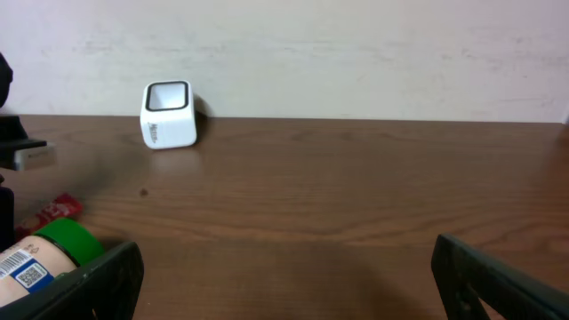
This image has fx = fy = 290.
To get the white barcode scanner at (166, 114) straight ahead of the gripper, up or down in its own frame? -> down
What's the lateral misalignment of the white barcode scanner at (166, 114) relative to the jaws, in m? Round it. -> left: 0.19
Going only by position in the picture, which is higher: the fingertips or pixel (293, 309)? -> the fingertips
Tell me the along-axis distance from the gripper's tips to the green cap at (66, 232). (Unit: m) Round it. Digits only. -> 0.12
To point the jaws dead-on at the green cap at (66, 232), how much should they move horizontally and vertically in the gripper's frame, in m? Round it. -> left: 0.18; down: 0.09
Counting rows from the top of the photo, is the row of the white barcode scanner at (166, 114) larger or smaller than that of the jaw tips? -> smaller
